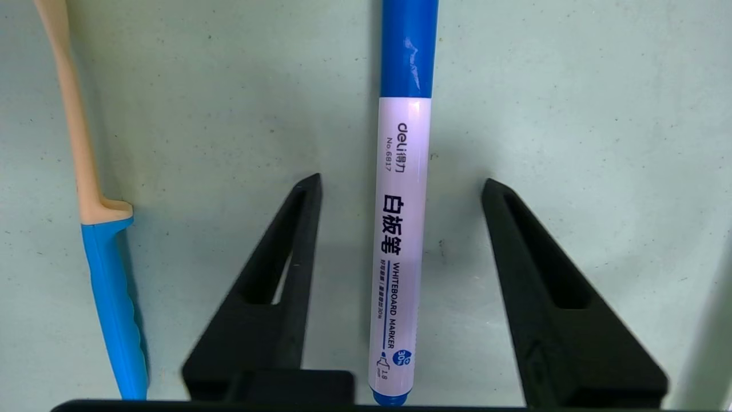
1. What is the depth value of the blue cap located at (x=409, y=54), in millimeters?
about 101 millimeters
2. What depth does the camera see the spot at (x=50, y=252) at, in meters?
about 0.124 meters
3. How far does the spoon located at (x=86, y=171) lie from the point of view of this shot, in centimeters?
about 11.1 centimeters
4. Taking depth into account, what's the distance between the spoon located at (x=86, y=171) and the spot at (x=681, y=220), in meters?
about 0.188 meters
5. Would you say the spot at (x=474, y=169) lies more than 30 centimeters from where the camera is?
no
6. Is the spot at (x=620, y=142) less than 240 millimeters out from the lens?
yes
